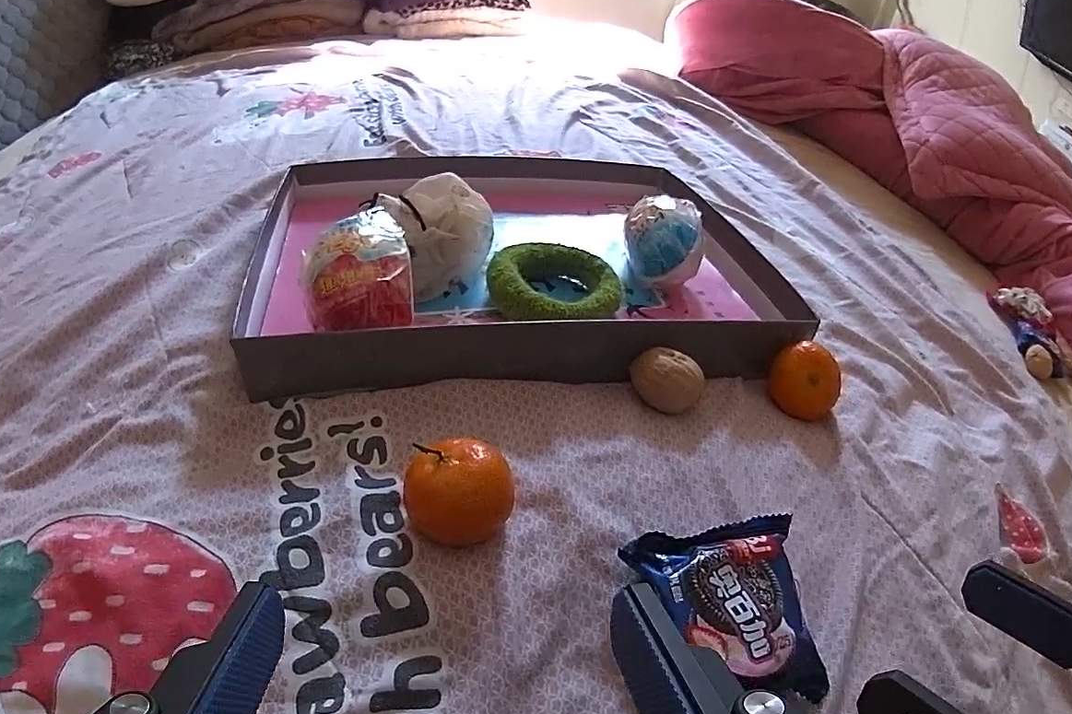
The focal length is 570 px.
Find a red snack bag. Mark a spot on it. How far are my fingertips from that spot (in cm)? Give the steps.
Where the fingertips would meet: at (451, 589), depth ≈ 13.1 cm
Red snack bag: at (361, 276), depth ≈ 23.6 cm
Ahead = object depth - fingertip depth = 23.6 - 13.1 = 10.5 cm
Right of the fingertips ≈ -3.9 cm
Down from the fingertips ≈ -10.6 cm
Distance = √(ahead² + right² + down²) = √(10.5² + (-3.9)² + (-10.6)²) = 15.4 cm
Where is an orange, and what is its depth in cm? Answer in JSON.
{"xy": [806, 380], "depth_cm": 24.4}
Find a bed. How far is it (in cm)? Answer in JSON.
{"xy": [2, 382], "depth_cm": 23.9}
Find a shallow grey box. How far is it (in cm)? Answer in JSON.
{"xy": [518, 357], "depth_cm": 25.1}
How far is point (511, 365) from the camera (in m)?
0.254
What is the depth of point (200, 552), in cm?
18.7
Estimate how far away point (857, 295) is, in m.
0.333
